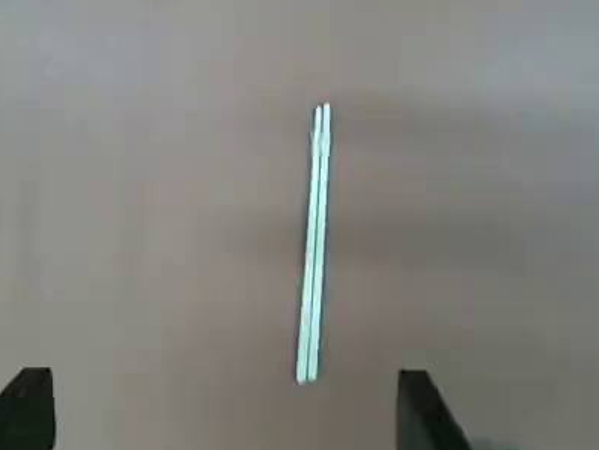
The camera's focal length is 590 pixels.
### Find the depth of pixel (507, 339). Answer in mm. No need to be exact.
512

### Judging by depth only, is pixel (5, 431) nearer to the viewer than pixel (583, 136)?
yes

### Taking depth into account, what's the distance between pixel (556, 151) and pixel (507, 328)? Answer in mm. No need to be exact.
153

